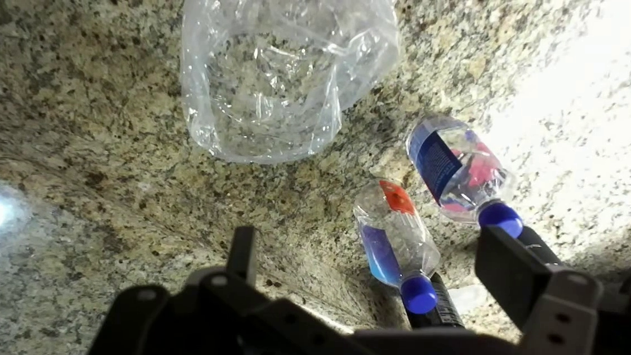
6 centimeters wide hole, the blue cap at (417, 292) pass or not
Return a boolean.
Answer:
true
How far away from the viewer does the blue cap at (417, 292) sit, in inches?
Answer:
Close to 14.9 inches.
